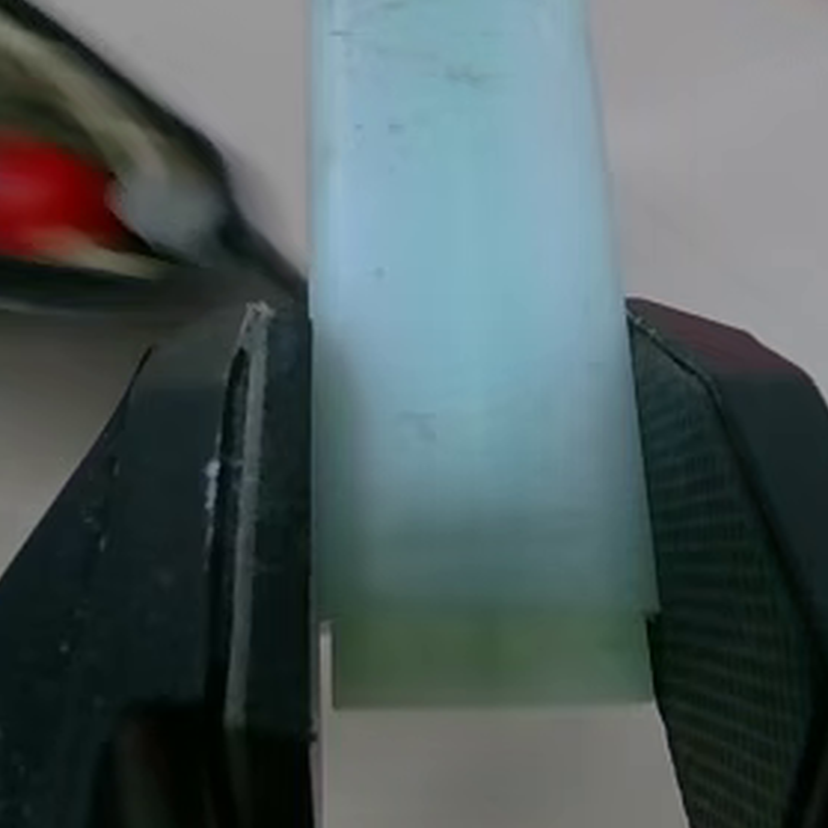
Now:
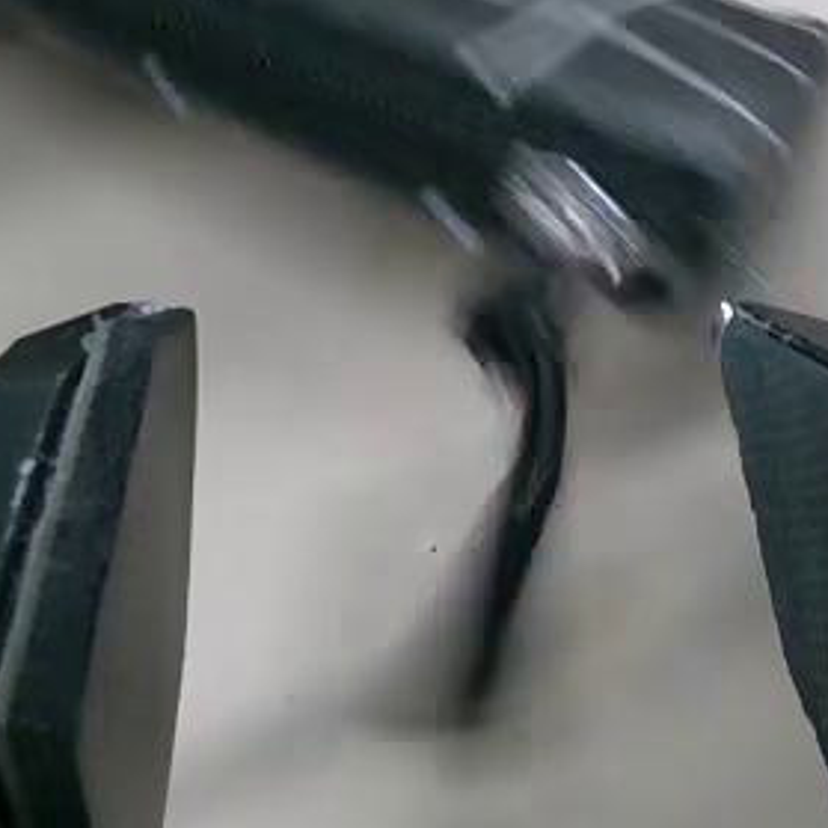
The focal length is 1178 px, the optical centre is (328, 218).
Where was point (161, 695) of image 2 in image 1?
on the gripper
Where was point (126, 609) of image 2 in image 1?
on the gripper
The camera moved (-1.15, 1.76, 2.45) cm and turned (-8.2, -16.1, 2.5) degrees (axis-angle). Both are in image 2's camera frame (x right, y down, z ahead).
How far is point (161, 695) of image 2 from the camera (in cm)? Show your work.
Match in image 1: it moves with the camera, so can't triangulate
Depth by eye ≈ 7.3 cm
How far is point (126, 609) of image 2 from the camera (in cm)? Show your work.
Match in image 1: it moves with the camera, so can't triangulate
Depth by eye ≈ 6.6 cm
